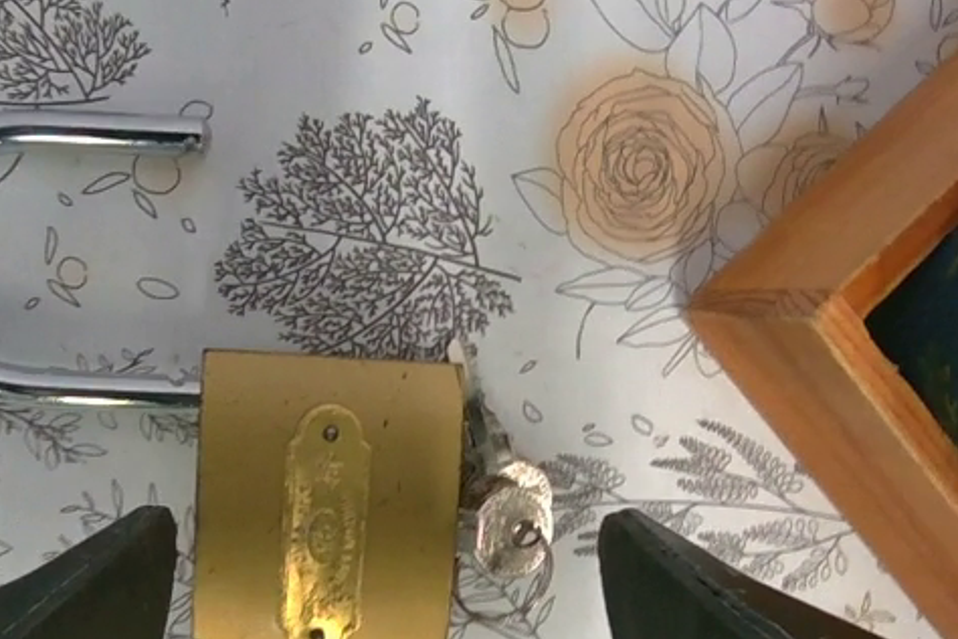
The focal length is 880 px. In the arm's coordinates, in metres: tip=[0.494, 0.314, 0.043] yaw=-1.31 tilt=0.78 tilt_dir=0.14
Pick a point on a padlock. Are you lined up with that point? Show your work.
Padlock: pixel (338, 453)
Spot straight below the gripper: (378, 510)
Offset right in the picture ≈ -0.007 m
Offset up in the picture ≈ 0.011 m
Picture right, in the arm's axes = (cos(yaw), sin(yaw)) = (cos(-1.31), sin(-1.31)) = (0.258, -0.966)
Picture up, in the arm's axes = (-sin(yaw), cos(yaw)) = (0.966, 0.258)
Move = offset right × picture right + offset up × picture up = -0.007 × (0.258, -0.966) + 0.011 × (0.966, 0.258) = (0.009, 0.010) m
New position = tip + move = (0.494, 0.314) + (0.009, 0.010) = (0.503, 0.324) m
Length of the move = √(0.009² + 0.010²) = 0.013 m
Lined up (within 0.02 m)? 0.013 < 0.02, so yes
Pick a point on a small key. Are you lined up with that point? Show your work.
Small key: pixel (506, 484)
Spot straight below the gripper: (378, 510)
Offset right in the picture ≈ 0.028 m
Offset up in the picture ≈ 0.002 m
Picture right, in the arm's axes = (cos(yaw), sin(yaw)) = (cos(-1.31), sin(-1.31)) = (0.258, -0.966)
Picture up, in the arm's axes = (-sin(yaw), cos(yaw)) = (0.966, 0.258)
Move = offset right × picture right + offset up × picture up = 0.028 × (0.258, -0.966) + 0.002 × (0.966, 0.258) = (0.009, -0.027) m
New position = tip + move = (0.494, 0.314) + (0.009, -0.027) = (0.503, 0.287) m
Length of the move = √(0.009² + (-0.027)²) = 0.028 m
Lined up (within 0.02 m)? 0.028 ≥ 0.02, so no
